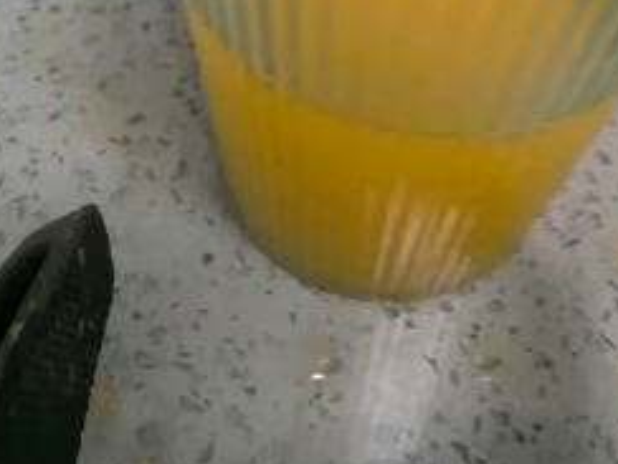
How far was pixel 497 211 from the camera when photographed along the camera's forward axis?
0.133 m

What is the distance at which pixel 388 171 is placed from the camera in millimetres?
118

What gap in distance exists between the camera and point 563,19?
0.293 feet

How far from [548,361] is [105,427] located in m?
0.086

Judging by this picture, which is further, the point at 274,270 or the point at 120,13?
the point at 120,13

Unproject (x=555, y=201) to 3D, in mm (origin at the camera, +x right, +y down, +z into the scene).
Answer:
(55, -7, 178)

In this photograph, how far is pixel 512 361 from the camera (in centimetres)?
16.0

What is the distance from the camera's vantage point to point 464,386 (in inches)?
6.18

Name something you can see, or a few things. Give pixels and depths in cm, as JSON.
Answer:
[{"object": "cup", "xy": [444, 49], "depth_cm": 9.4}]

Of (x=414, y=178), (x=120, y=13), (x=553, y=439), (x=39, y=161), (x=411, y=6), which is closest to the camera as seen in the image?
(x=411, y=6)

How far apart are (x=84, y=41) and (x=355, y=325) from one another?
94 millimetres

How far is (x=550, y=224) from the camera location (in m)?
0.176

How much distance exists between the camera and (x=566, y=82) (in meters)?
0.102

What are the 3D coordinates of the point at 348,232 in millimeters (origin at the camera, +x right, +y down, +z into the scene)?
(7, 0, 138)

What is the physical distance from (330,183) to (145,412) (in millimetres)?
60

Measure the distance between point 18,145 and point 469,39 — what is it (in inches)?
4.72

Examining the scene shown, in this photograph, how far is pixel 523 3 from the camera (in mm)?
86
